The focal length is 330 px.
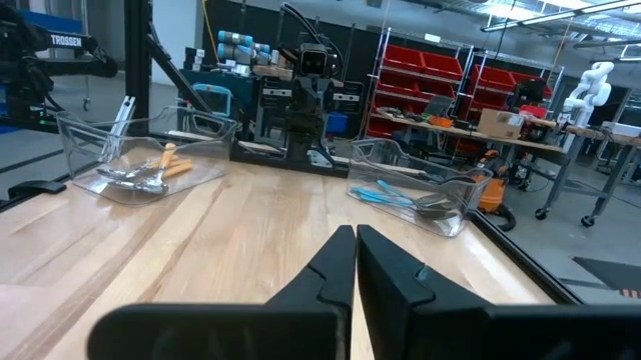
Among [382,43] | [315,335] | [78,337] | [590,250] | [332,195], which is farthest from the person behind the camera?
[382,43]

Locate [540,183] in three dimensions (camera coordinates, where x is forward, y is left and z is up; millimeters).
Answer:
(4528, -3080, -13)

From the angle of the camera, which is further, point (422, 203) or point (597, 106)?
point (597, 106)

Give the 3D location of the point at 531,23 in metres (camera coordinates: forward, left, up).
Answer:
(4.700, -3.073, 2.343)

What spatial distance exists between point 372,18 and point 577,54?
3.159 m

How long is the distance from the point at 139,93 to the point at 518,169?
474.8cm

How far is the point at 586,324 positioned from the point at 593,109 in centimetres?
424.2

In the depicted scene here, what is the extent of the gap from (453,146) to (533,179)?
1891 millimetres

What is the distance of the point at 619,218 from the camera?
157.87 inches

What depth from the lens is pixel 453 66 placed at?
15.362ft

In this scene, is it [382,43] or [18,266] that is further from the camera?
[382,43]

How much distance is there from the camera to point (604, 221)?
3.778 meters

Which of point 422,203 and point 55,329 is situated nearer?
point 55,329

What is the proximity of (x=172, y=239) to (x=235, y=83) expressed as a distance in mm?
2431

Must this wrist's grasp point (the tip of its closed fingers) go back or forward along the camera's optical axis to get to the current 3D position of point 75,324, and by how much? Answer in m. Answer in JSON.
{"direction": "forward", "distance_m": 0.160}

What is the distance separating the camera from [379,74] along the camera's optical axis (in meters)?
4.744

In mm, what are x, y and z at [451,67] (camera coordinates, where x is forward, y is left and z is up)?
(4686, -1878, 1679)

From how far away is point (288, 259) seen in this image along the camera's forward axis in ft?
1.372

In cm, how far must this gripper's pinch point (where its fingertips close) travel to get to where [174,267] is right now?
31.7

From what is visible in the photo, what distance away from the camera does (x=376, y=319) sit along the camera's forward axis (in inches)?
3.22

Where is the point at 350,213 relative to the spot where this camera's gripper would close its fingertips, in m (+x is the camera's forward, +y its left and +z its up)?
(0.480, -0.040, -0.038)

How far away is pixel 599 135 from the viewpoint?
10.473 ft

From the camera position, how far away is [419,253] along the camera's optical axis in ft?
1.625

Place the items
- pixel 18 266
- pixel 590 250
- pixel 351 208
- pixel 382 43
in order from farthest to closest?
pixel 382 43, pixel 590 250, pixel 351 208, pixel 18 266

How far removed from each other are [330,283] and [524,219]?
396.6 cm

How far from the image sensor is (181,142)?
75.2 centimetres

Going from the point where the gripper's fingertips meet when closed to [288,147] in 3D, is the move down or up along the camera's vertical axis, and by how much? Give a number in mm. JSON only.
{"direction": "up", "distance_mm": 101}
